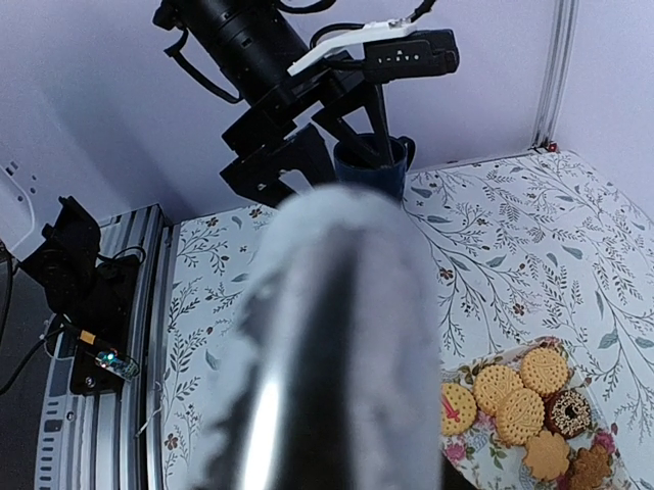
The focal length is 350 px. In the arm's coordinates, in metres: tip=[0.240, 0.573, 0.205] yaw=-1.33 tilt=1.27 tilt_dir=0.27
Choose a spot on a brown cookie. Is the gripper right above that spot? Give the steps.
Brown cookie: pixel (548, 451)
Spot straight below the gripper: below the picture
Error right in the picture ≈ 0.157 m
Error up in the picture ≈ 0.003 m
Picture right, in the arm's axes = (cos(yaw), sin(yaw)) = (cos(-1.33), sin(-1.33)) = (0.238, -0.971)
Picture up, in the arm's axes = (-sin(yaw), cos(yaw)) = (0.971, 0.238)
Move = error right · picture right + error up · picture up = 0.157 · (0.238, -0.971) + 0.003 · (0.971, 0.238) = (0.040, -0.152) m
New position = tip + move = (0.240, 0.573) + (0.040, -0.152) = (0.280, 0.421) m
Distance to move = √(0.040² + (-0.152)²) = 0.157 m
Lined up (within 0.02 m)? 0.157 ≥ 0.02, so no
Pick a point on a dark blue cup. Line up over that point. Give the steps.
Dark blue cup: pixel (386, 179)
Spot straight below the gripper: below the picture
Error right in the picture ≈ 0.056 m
Error up in the picture ≈ 0.300 m
Picture right, in the arm's axes = (cos(yaw), sin(yaw)) = (cos(-1.33), sin(-1.33)) = (0.238, -0.971)
Picture up, in the arm's axes = (-sin(yaw), cos(yaw)) = (0.971, 0.238)
Move = error right · picture right + error up · picture up = 0.056 · (0.238, -0.971) + 0.300 · (0.971, 0.238) = (0.305, 0.017) m
New position = tip + move = (0.240, 0.573) + (0.305, 0.017) = (0.545, 0.590) m
Distance to move = √(0.305² + 0.017²) = 0.305 m
Lined up before moving (within 0.02 m)? 0.305 ≥ 0.02, so no
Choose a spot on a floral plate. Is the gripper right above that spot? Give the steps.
Floral plate: pixel (492, 464)
Spot straight below the gripper: below the picture
Error right in the picture ≈ 0.112 m
Error up in the picture ≈ 0.006 m
Picture right, in the arm's axes = (cos(yaw), sin(yaw)) = (cos(-1.33), sin(-1.33)) = (0.238, -0.971)
Picture up, in the arm's axes = (-sin(yaw), cos(yaw)) = (0.971, 0.238)
Move = error right · picture right + error up · picture up = 0.112 · (0.238, -0.971) + 0.006 · (0.971, 0.238) = (0.032, -0.107) m
New position = tip + move = (0.240, 0.573) + (0.032, -0.107) = (0.272, 0.466) m
Distance to move = √(0.032² + (-0.107)²) = 0.112 m
Lined up (within 0.02 m)? 0.112 ≥ 0.02, so no
